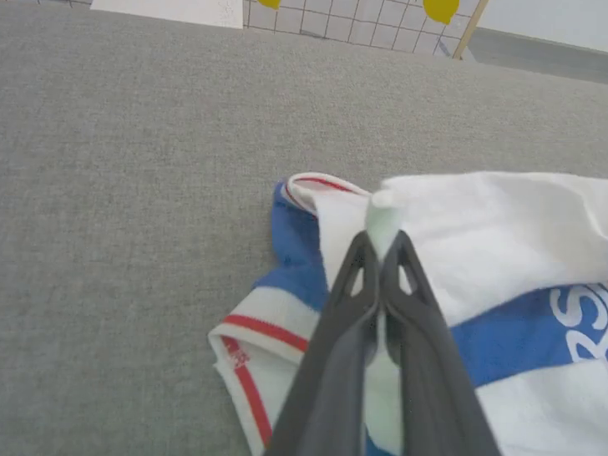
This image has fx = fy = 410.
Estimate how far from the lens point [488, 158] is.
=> ~9.7 in.
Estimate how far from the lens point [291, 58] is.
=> ~10.7 in.
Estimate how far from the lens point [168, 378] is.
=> ~5.9 in.
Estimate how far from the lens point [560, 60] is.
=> ~39.8 in.
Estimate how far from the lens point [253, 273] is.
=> ~7.0 in.
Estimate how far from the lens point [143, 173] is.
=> ~7.8 in.
